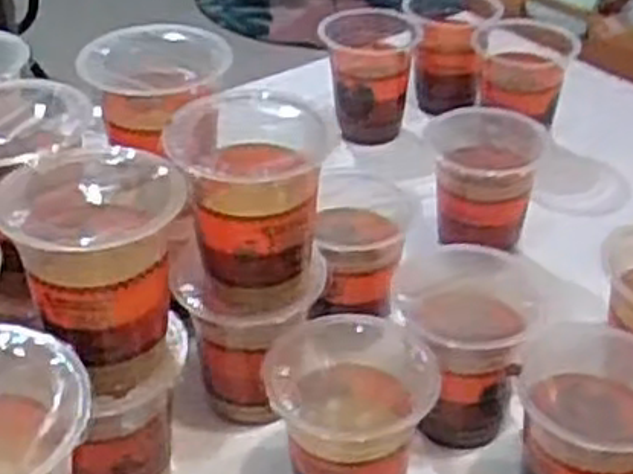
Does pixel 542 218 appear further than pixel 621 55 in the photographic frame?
No

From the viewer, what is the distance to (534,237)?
0.771 metres

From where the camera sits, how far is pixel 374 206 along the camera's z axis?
66.1cm

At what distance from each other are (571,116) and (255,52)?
1.729m

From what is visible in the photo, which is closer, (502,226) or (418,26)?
(502,226)

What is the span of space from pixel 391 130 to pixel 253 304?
35.9cm

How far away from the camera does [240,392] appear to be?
0.612 metres

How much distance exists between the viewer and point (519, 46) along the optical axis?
887 millimetres

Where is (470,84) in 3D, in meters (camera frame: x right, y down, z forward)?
(0.141, -0.140, 0.913)

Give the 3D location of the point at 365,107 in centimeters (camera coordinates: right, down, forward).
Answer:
(4.3, -11.3, 86.8)

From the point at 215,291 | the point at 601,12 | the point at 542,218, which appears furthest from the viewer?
the point at 601,12

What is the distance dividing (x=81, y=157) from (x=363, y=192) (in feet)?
0.717

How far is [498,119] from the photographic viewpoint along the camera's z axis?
74.0 centimetres

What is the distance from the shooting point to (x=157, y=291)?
0.496m

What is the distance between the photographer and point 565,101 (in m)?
0.916

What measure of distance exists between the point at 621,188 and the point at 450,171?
22.1 centimetres

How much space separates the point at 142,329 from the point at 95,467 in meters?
0.093

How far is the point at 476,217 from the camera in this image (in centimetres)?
70.9

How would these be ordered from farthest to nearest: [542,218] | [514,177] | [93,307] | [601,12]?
[601,12] > [542,218] > [514,177] > [93,307]

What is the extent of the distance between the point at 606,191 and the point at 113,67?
445 mm

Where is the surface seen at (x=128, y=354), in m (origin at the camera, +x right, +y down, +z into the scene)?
(-0.094, 0.058, 0.504)

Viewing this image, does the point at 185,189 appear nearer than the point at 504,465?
Yes

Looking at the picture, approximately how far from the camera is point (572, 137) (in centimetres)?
89.2
